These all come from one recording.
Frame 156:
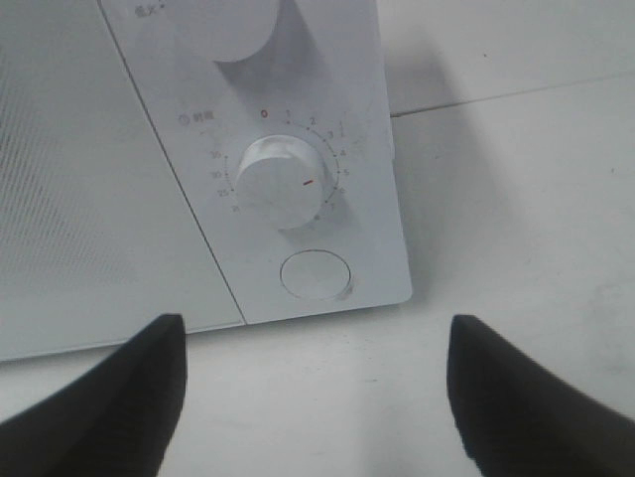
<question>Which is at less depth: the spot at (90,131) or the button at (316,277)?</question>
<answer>The spot at (90,131)</answer>
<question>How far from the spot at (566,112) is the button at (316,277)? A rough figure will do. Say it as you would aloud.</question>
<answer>Thirty centimetres</answer>
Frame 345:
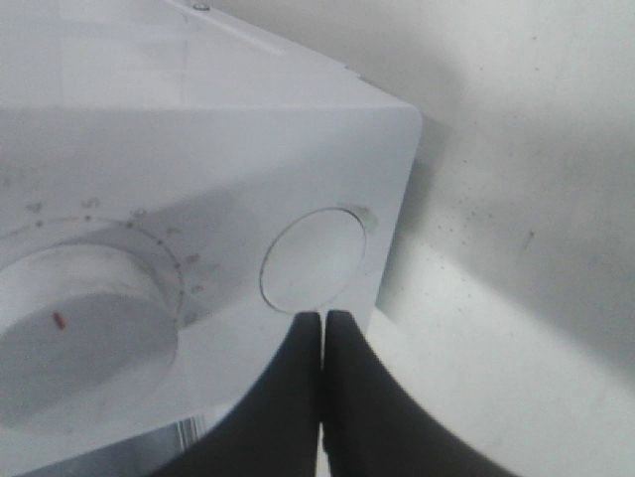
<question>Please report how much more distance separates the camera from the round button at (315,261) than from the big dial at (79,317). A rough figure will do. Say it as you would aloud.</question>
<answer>Five centimetres</answer>
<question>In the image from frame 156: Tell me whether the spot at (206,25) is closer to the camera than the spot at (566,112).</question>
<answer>Yes</answer>
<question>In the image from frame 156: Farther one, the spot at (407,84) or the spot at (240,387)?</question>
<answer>The spot at (407,84)</answer>
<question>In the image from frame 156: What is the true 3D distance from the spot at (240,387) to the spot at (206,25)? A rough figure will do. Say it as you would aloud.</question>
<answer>Eighteen centimetres</answer>
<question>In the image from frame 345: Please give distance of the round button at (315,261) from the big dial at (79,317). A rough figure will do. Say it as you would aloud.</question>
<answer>Seven centimetres</answer>
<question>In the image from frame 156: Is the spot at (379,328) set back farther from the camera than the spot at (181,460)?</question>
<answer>Yes</answer>
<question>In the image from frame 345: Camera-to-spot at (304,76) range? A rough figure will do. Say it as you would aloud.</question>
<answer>Fifteen centimetres</answer>
